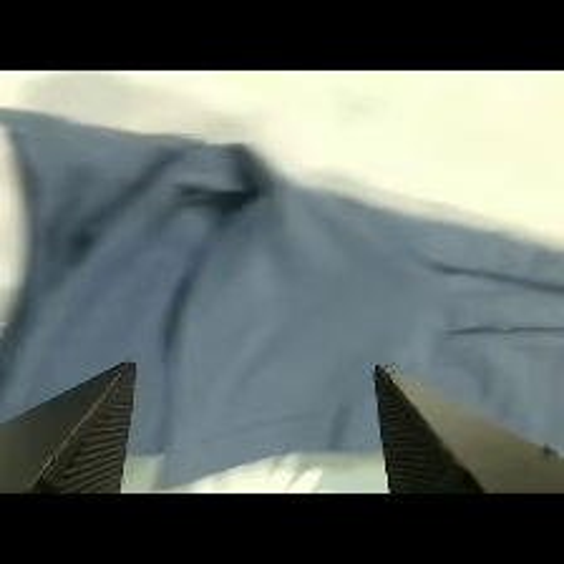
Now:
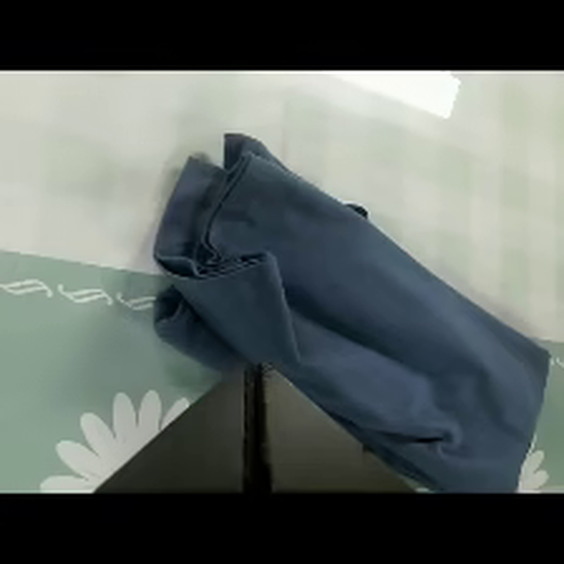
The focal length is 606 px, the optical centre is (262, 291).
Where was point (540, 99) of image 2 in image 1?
out of view
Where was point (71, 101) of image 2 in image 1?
[215, 128]
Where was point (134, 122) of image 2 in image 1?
[279, 149]
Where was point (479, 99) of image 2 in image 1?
out of view
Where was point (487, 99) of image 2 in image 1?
out of view
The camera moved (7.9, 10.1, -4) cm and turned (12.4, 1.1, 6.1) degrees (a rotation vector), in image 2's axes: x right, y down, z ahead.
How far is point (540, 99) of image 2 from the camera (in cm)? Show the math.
Match in image 1: out of view, so can't triangulate
Depth by eye ≈ 58.7 cm
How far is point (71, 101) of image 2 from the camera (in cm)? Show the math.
Match in image 1: (215, 128)
Lens distortion: small
Corrected for the turn = (215, 128) rotated by (-12.4, -1.1, -6.1) degrees = (195, 269)
Parallax in y = 269 - 101 = 168 px
Pixels from centre = 269 - 291 = -22 px
Depth = (focal length × move down - pixels from centre × move ahead) / parallax = (606 × 10.1 - (-22) × (-4)) / 168 = (6120.6 - 88) / 168 = 6032.6 / 168 = 35.9 cm
